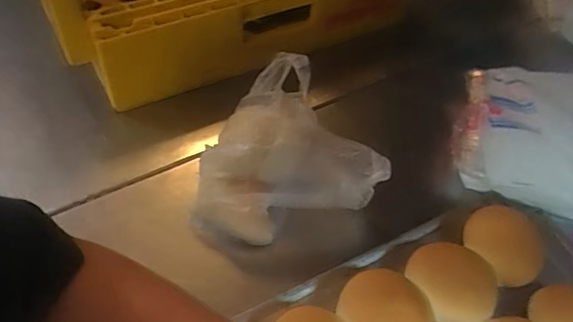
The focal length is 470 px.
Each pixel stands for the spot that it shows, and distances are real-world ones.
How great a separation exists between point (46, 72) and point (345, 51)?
1.400 ft

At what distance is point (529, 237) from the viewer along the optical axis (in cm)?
50.2

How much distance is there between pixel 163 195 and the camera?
0.556m

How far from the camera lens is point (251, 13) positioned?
24.62 inches

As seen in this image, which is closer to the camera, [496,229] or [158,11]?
[496,229]

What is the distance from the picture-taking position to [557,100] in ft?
2.020

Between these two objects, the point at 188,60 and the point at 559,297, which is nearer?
the point at 559,297

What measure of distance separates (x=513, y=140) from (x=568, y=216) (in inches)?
4.30

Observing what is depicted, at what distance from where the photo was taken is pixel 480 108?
0.614 m

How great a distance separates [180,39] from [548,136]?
0.479 m

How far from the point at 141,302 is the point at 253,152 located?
0.280 metres

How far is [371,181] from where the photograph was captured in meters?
0.503

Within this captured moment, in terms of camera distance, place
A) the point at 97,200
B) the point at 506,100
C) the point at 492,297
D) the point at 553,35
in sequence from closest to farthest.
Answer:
the point at 492,297 → the point at 97,200 → the point at 506,100 → the point at 553,35

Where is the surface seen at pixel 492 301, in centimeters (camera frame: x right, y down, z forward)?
(19.9, 13.6, 45.9)

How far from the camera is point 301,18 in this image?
0.658 meters

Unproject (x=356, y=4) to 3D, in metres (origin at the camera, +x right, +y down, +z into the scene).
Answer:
(0.101, -0.225, 0.684)

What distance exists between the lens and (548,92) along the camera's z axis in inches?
24.83

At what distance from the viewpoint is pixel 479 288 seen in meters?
0.465

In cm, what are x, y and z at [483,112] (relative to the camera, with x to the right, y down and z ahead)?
(25.2, -6.2, 60.7)

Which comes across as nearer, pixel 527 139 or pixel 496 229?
pixel 496 229

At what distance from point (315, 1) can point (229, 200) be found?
0.313 m

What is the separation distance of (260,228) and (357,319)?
137 millimetres

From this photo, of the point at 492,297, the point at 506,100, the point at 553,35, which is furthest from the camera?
the point at 553,35
